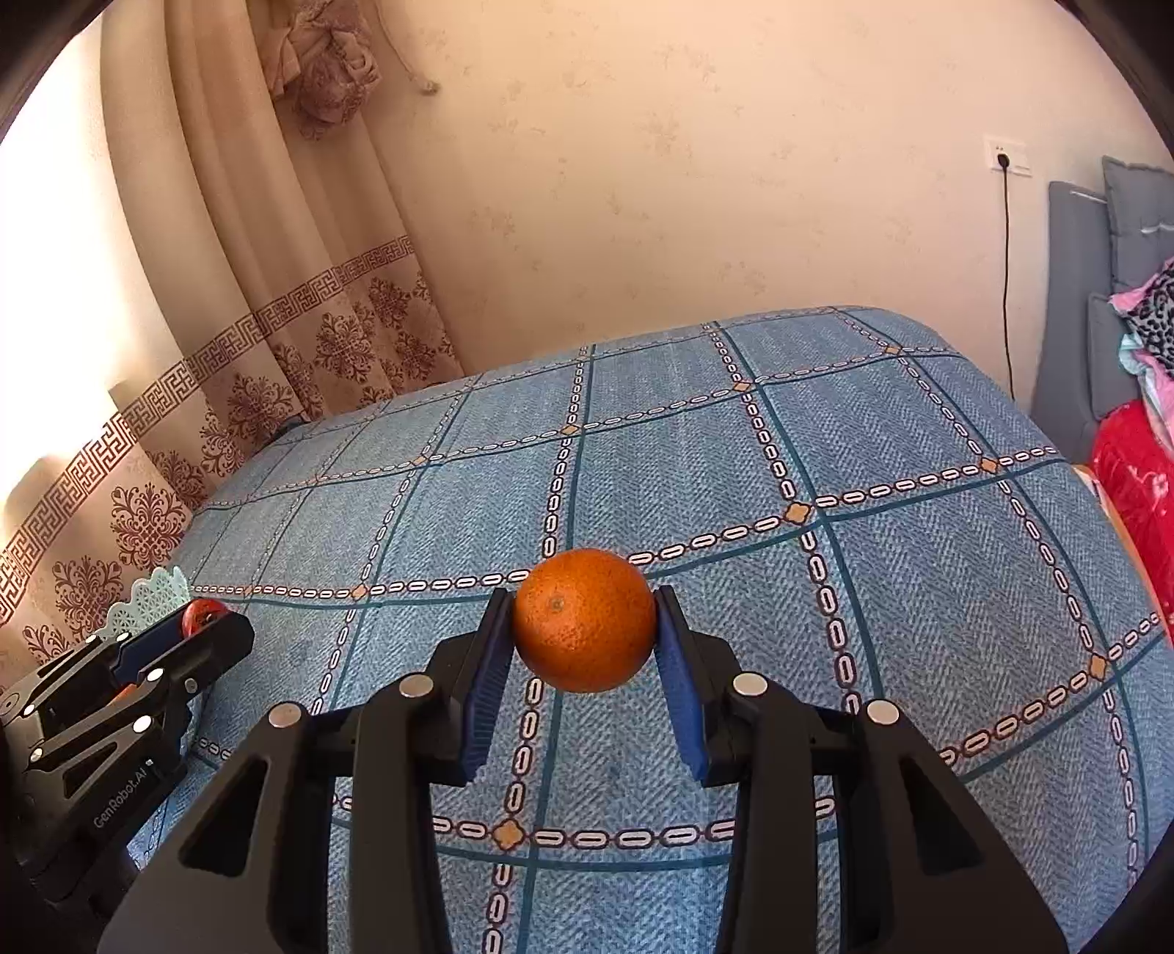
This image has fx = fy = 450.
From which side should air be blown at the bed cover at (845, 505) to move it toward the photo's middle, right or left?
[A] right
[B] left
[A]
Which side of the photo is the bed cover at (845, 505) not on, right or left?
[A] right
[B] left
[B]
